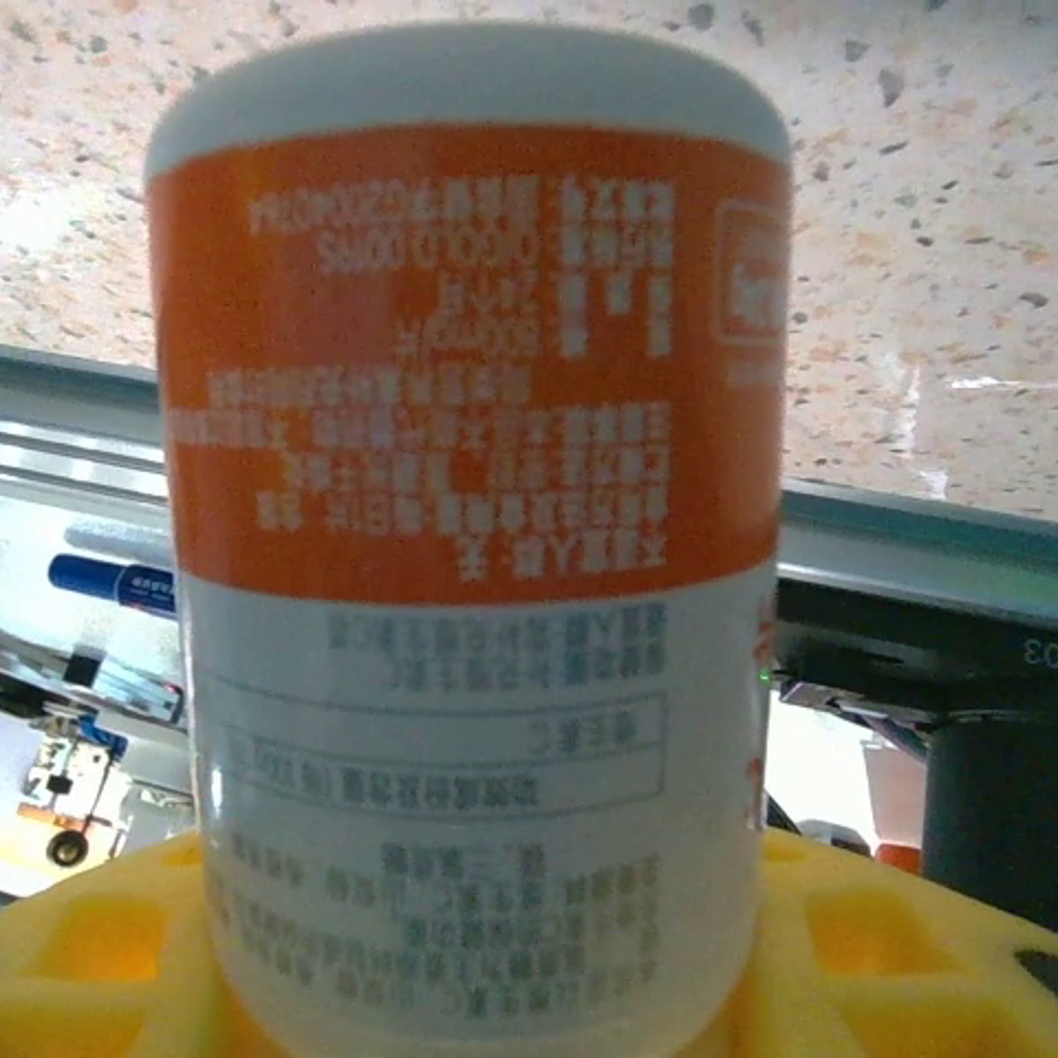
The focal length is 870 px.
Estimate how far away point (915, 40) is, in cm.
8.1
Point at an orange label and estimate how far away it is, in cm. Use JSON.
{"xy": [470, 552], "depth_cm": 5.0}
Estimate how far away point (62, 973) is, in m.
0.064
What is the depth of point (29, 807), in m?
4.297
